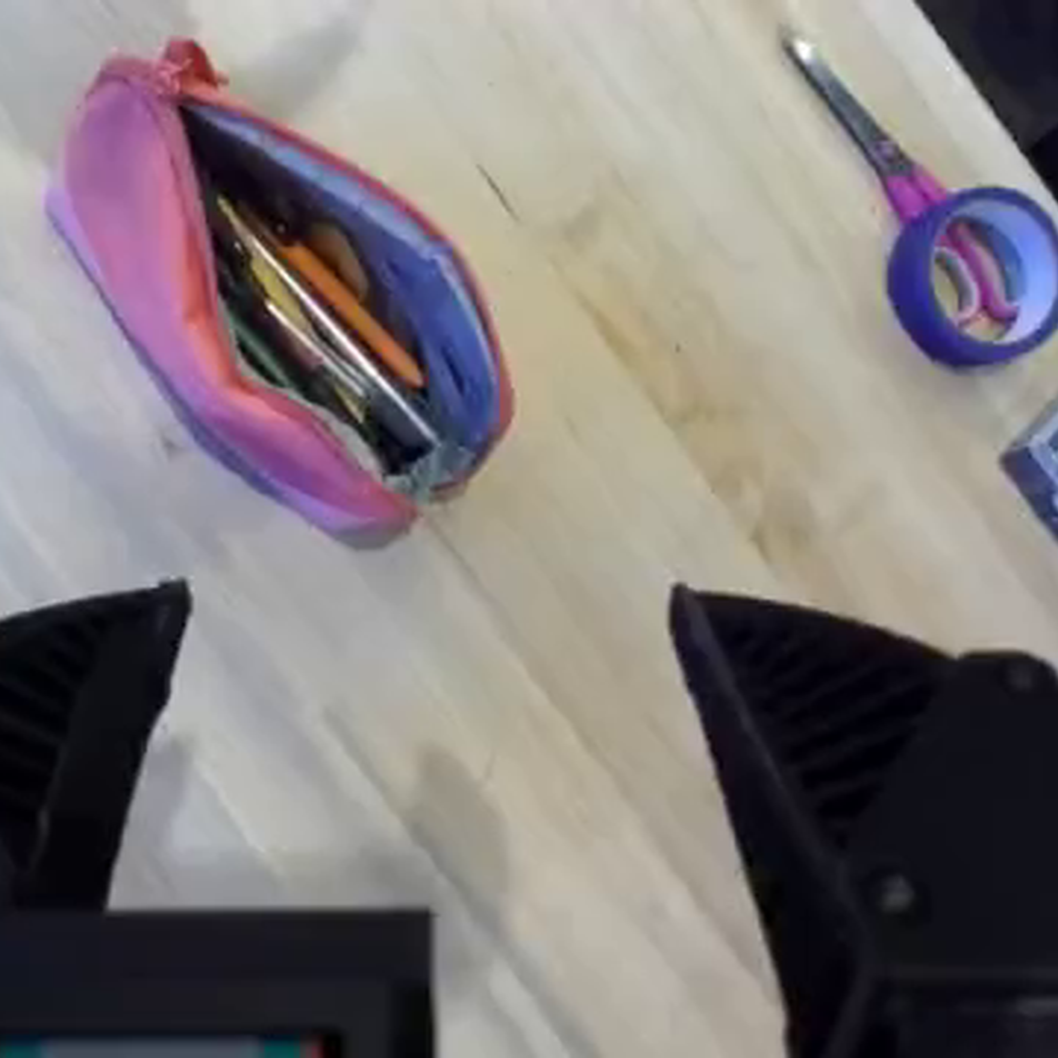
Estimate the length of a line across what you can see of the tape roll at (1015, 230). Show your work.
True span ≈ 9.5 cm
Opposite edges: (941, 200), (1018, 355)
Span in the image = sqrt((1018 - 941)^2 + (355 - 200)^2) = 173 px
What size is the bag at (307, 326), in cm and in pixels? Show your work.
True span ≈ 21.8 cm
Opposite edges: (66, 146), (482, 458)
Span in the image = sqrt((482 - 66)^2 + (458 - 146)^2) = 520 px
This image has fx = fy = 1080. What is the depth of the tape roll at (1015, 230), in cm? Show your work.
Depth = focal length * true span / span in the image = 1080 * 9.5 / 173 = 59.3 cm
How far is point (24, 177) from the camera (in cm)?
47.6
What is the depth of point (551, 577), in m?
0.514
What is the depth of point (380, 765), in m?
0.475
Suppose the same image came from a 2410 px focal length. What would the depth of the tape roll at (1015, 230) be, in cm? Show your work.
Depth = focal length * true span / span in the image = 2410 * 9.5 / 173 = 132.3 cm
